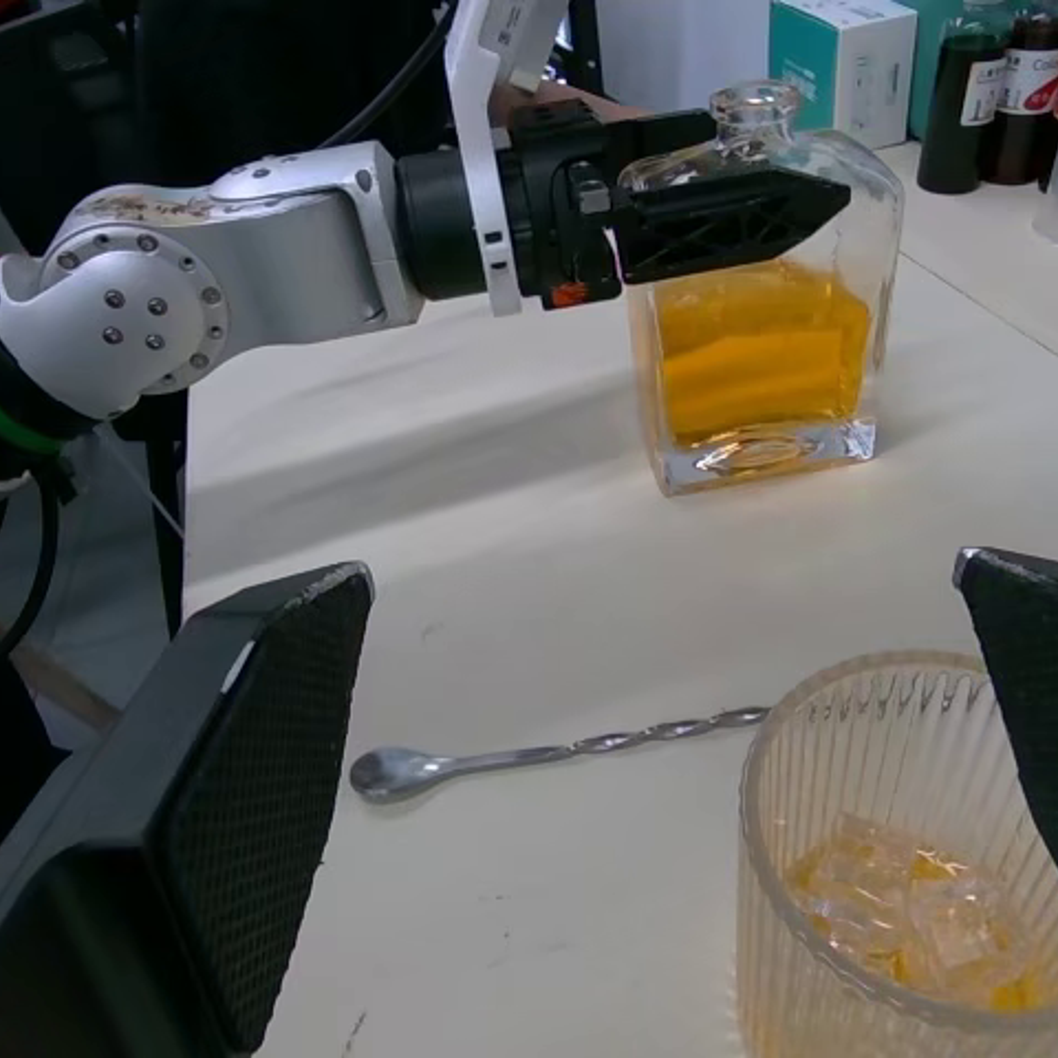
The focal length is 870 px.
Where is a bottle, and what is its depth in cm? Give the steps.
Position in the image: (968, 87)
Endpoints: (932, 90), (998, 102)
Apparent size = sqrt((998 - 932)**2 + (102 - 90)**2) = 67 px
Actual size ~ 3.7 cm
Distance = focal length * actual size / apparent size = 870 * 3.7 / 67 = 48.0 cm
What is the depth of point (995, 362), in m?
0.402
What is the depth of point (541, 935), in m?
0.226
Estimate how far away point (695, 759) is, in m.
0.260
